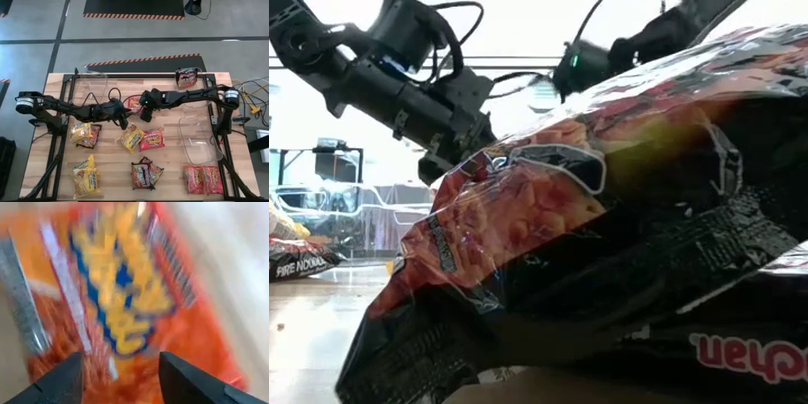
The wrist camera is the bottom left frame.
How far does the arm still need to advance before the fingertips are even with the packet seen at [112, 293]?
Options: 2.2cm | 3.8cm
3.8cm
